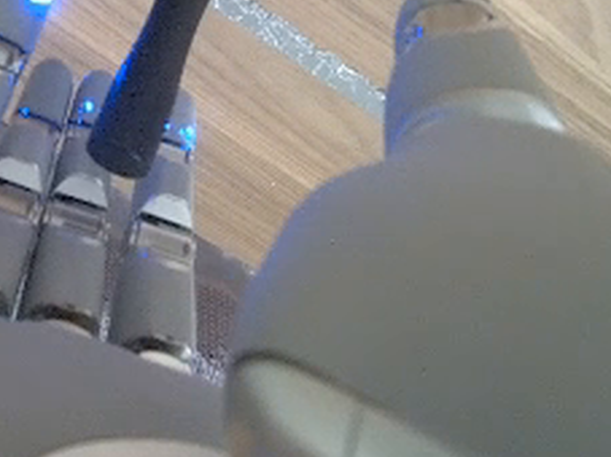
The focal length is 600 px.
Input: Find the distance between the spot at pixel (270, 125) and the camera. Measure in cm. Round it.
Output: 34 cm or so.
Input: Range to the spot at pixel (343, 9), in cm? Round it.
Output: About 25 cm.
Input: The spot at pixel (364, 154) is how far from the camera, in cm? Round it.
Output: It's roughly 35 cm from the lens.
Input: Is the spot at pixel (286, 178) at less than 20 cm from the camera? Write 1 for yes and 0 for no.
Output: 0
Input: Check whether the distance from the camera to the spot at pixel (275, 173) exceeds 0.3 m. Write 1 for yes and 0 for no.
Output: 1
